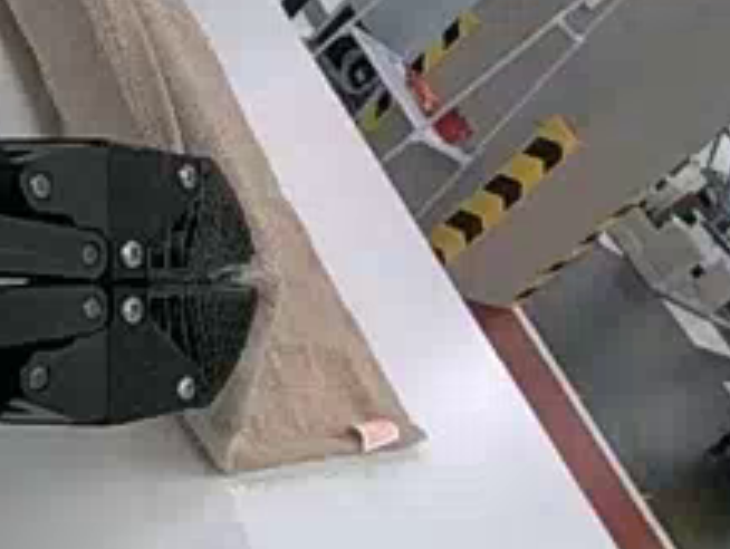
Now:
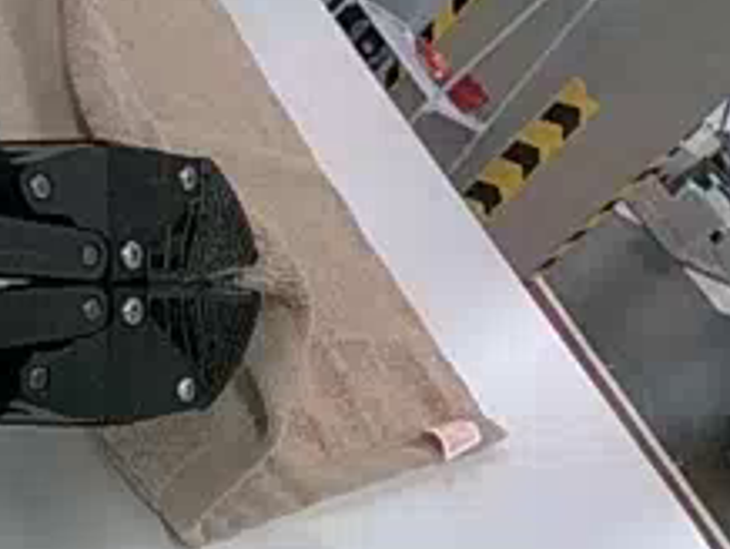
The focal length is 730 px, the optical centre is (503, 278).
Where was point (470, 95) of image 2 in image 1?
[455, 127]
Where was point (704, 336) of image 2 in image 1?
[681, 369]
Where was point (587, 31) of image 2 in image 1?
[571, 71]
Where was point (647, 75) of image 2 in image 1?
[628, 115]
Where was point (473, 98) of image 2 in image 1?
[458, 131]
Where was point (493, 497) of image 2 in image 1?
[417, 497]
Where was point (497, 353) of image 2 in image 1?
[437, 374]
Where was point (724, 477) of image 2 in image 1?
[692, 510]
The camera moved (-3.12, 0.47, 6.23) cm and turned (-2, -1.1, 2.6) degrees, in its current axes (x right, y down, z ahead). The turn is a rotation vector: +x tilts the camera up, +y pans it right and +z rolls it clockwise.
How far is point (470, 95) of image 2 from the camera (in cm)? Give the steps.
Match in image 1: (455, 127)
Lens distortion: small
Corrected for the turn = (455, 127) rotated by (2, 1.1, -2.6) degrees = (461, 102)
Disparity in x = 461 - 470 = -9 px, too small to triangulate
Estimated depth: about 233.0 cm
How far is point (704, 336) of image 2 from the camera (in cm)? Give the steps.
Match in image 1: (681, 369)
Lens distortion: small
Corrected for the turn = (681, 369) rotated by (2, 1.1, -2.6) degrees = (699, 335)
Disparity in x = 699 - 704 = -5 px, too small to triangulate
Estimated depth: about 539.1 cm
